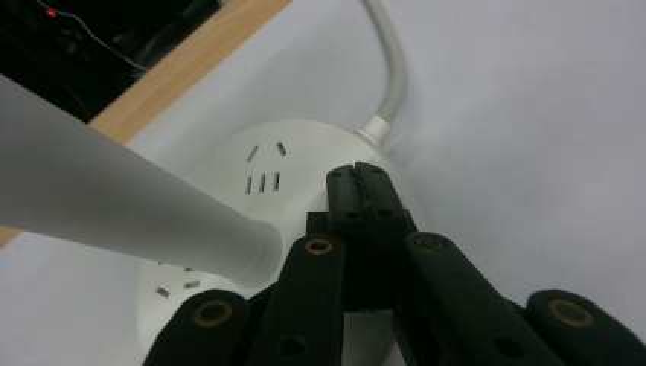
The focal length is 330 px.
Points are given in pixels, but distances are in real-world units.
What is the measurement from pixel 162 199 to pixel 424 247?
0.060m

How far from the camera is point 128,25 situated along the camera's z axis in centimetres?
144.2

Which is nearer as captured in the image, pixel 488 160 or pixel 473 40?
pixel 488 160

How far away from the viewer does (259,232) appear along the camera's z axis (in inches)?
4.38

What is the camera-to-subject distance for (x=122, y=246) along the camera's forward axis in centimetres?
7.4

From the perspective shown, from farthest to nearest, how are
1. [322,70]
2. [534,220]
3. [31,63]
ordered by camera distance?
[31,63], [322,70], [534,220]

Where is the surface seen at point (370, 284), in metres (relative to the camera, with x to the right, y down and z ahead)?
(0.011, 0.024, 0.079)

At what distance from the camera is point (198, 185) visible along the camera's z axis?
14.7 cm

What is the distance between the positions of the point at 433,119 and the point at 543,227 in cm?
6.1

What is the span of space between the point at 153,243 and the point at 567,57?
164mm

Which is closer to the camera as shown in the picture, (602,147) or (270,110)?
(602,147)

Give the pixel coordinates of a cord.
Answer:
(396,70)

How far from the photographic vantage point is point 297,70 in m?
0.193

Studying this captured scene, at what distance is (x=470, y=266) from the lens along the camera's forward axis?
0.065m

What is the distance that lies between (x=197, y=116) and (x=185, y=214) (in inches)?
5.94

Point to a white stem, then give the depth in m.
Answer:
(115,206), 0.067 m

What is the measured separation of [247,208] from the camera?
0.130 metres

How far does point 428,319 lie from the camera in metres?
0.060

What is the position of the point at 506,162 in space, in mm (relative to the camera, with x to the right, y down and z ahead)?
(71, -8, 127)
